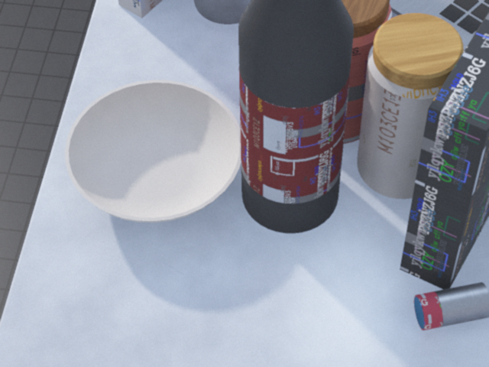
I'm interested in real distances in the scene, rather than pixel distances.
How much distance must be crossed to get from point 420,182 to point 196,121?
0.230 meters

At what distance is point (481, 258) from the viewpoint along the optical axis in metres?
0.900

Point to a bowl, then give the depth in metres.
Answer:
(153,151), 0.958 metres

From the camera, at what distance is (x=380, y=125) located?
86.7 centimetres

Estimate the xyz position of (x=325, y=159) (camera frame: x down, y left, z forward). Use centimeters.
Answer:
(-1.7, -5.8, 85.1)

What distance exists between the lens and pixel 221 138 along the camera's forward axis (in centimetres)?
94.7

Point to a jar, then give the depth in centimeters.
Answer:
[402,98], 83.1 centimeters

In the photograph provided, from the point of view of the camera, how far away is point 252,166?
86.8cm

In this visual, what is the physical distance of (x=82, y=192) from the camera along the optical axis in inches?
35.33

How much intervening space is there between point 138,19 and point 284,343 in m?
0.343

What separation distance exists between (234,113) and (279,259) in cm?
14.6

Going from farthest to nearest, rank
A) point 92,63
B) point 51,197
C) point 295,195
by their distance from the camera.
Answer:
point 92,63 → point 51,197 → point 295,195

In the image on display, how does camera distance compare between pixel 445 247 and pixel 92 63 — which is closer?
pixel 445 247

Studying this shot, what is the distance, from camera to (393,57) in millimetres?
824

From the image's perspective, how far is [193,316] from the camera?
34.34 inches

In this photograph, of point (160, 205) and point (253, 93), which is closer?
point (253, 93)

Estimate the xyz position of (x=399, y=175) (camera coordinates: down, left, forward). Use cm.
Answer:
(-0.6, -11.7, 90.1)

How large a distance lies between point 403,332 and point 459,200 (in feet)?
0.400

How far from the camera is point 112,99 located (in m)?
0.957
